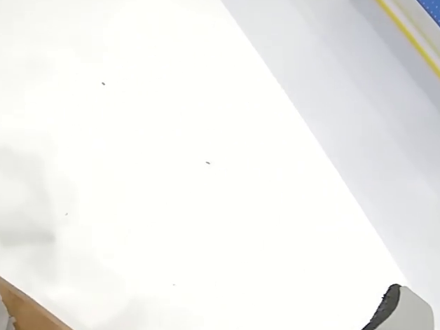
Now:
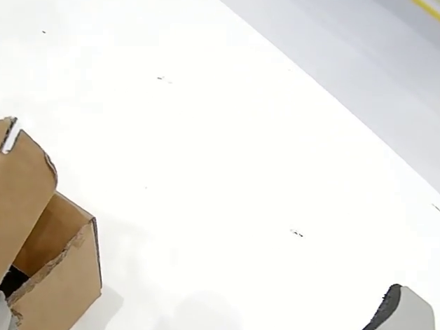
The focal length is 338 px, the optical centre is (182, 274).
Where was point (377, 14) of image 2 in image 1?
[408, 87]
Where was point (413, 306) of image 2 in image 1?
on the gripper
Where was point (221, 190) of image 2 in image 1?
[244, 302]
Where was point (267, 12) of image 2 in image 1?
[307, 60]
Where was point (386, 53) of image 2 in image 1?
[408, 127]
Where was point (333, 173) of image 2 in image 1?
[351, 301]
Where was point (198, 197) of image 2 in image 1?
[220, 306]
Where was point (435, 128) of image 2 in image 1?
[436, 211]
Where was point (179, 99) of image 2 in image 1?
[222, 191]
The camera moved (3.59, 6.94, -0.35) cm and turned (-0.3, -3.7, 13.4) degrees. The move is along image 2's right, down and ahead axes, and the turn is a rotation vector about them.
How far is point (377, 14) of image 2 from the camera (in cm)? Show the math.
Match in image 1: (408, 87)
Lens distortion: too large to triangulate
Estimated depth ≈ 161.8 cm
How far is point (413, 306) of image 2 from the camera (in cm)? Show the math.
Match in image 1: it moves with the camera, so can't triangulate
Estimated depth ≈ 8.7 cm
